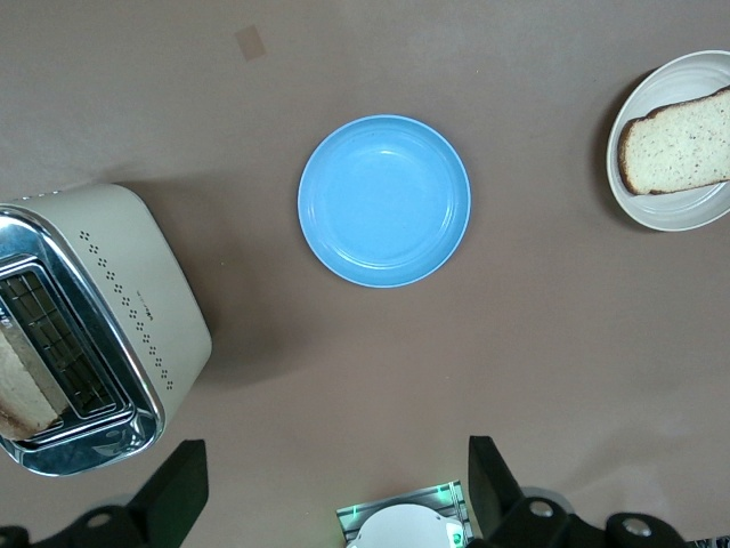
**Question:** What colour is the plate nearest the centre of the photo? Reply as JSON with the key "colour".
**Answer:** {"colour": "blue"}

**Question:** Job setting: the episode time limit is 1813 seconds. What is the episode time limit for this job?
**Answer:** 1813 seconds

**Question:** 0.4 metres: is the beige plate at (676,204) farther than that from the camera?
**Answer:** Yes

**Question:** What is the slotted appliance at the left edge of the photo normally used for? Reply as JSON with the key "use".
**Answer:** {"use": "toasting bread"}

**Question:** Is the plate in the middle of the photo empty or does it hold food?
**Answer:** Empty

